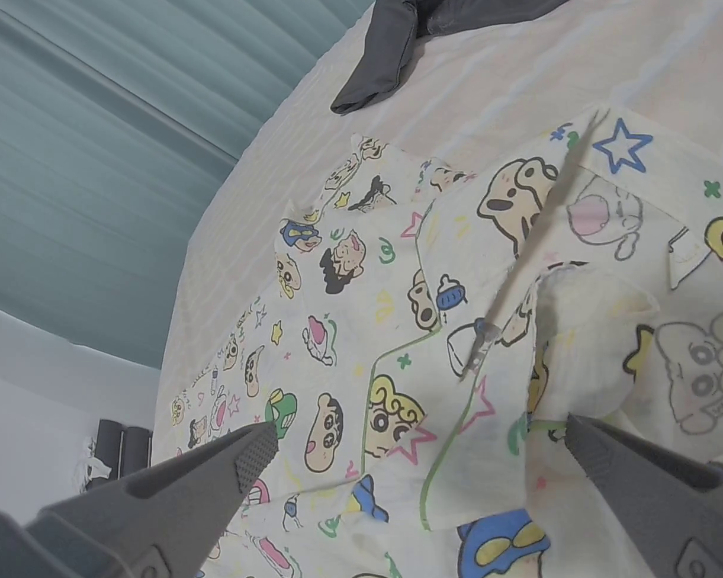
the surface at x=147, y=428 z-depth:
173.5 centimeters
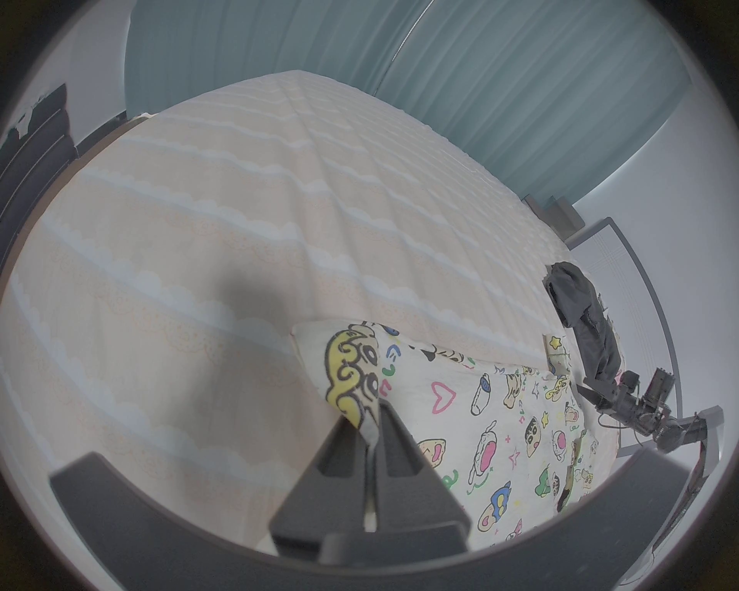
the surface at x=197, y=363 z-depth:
8.6 centimeters
